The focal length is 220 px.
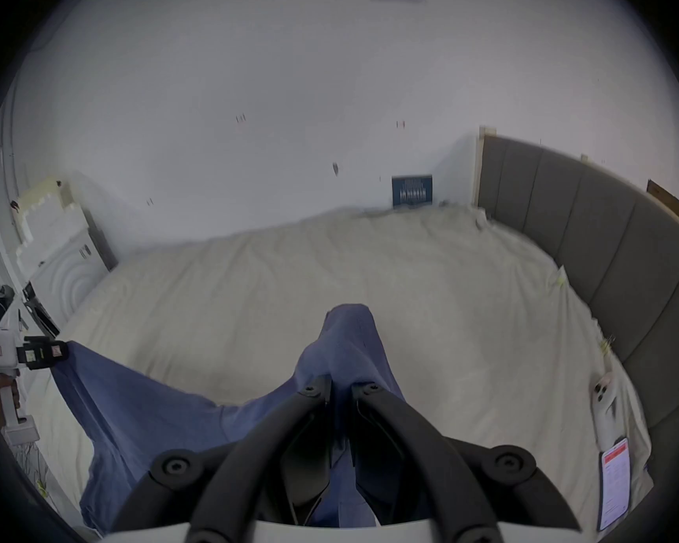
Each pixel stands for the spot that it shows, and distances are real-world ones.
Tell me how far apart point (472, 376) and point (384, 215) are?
2.107 feet

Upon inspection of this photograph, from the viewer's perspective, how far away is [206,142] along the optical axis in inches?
28.97

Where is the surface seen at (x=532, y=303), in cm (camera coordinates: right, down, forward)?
(39.3, 6.2, 34.0)

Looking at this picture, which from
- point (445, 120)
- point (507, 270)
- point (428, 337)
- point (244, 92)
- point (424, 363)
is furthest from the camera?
point (445, 120)

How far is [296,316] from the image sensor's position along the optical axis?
1.459 ft

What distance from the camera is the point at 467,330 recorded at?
34.3 centimetres

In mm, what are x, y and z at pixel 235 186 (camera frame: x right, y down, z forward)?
(-451, -369, 858)

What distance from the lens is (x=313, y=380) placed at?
0.097 m

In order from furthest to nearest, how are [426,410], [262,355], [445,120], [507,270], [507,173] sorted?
1. [445,120]
2. [507,173]
3. [507,270]
4. [262,355]
5. [426,410]

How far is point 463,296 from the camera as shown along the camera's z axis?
1.331ft

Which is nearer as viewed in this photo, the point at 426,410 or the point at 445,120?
the point at 426,410

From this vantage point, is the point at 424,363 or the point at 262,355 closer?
the point at 424,363

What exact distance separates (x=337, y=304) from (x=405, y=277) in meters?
0.165

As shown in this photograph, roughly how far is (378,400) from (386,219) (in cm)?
74.2

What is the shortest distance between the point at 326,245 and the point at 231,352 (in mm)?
403

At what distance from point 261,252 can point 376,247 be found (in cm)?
36.5

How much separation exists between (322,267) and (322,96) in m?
0.648

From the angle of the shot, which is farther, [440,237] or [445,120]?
[445,120]

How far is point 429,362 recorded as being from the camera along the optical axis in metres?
0.316

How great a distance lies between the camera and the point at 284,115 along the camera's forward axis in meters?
0.704

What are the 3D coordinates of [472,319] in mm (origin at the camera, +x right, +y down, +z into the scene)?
(244, 87, 358)

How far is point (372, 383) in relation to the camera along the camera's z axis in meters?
0.092

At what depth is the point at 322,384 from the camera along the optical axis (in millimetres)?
92
